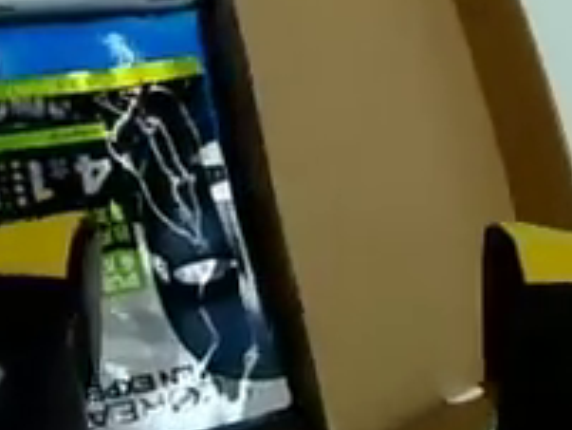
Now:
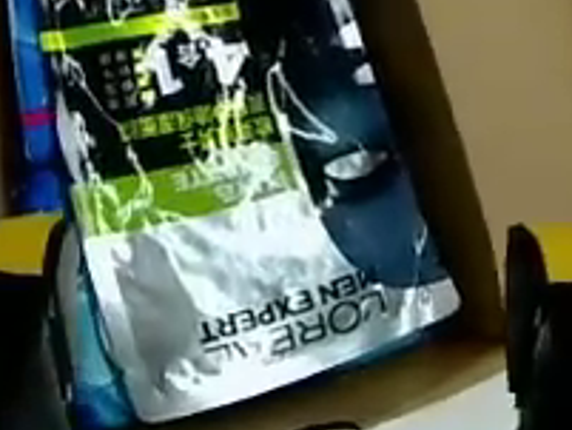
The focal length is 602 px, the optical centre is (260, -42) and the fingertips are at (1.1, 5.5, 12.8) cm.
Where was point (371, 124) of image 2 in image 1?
[223, 235]
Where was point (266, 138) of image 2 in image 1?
[122, 243]
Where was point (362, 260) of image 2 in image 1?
[203, 353]
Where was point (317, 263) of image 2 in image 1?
[160, 352]
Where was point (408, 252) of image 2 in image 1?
[245, 349]
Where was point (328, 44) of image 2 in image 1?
[189, 161]
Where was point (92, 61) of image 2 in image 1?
out of view
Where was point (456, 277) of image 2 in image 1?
[289, 375]
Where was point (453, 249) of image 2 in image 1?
[288, 349]
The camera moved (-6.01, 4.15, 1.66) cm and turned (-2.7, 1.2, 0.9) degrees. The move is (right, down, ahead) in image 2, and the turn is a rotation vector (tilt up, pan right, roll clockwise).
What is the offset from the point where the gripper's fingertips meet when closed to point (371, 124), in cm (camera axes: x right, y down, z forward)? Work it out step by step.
In image 1: (223, 235)
Lens distortion: noticeable, but triangulation still works here
With the camera's turn undone = (223, 235) rotated by (2.7, -1.2, -0.9) degrees = (215, 202)
Disparity in x = 215 - 371 = -156 px
Pixels from centre = 215 - 260 = -45 px
Depth = (focal length * move right - pixels from centre * move ahead) / disparity = (602 * (-6.01) - (-45) * 1.66) / (-156) = (-3618.02 - (-74.7)) / (-156) = -3543.32 / (-156) = 22.7 cm
Right of the camera: about 4.4 cm
Down from the camera: about 6.6 cm
Offset = (right, down, depth) - fingertips = (4.4, 6.6, 22.7) - (1.1, 5.5, 12.8) = (3.3, 1.1, 9.9) cm
Would the fingertips close on that exact spot? no
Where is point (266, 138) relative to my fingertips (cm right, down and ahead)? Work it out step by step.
In image 1: (122, 243)
Lens distortion: too large to triangulate
Depth: about 20.5 cm
Right of the camera: about 0.2 cm
Down from the camera: about 6.3 cm
Offset = (right, down, depth) - fingertips = (0.2, 6.3, 20.5) - (1.1, 5.5, 12.8) = (-0.9, 0.8, 7.7) cm
Would the fingertips close on that exact spot? no
